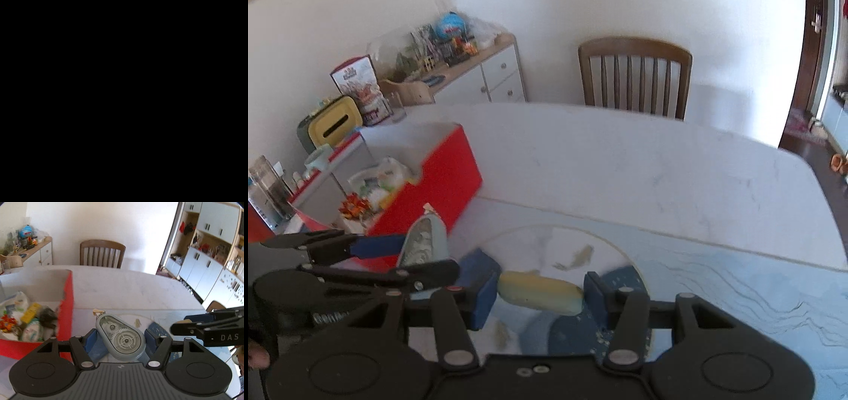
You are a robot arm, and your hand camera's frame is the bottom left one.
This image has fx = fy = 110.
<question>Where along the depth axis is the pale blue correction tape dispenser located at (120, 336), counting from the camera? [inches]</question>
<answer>5.8 inches</answer>
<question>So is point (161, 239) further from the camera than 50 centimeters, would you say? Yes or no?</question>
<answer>yes</answer>
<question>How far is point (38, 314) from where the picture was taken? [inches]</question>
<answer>9.1 inches</answer>
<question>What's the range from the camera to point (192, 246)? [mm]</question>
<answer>1985 millimeters</answer>
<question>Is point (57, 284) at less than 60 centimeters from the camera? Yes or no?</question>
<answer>yes</answer>
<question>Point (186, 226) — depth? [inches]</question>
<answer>86.0 inches</answer>
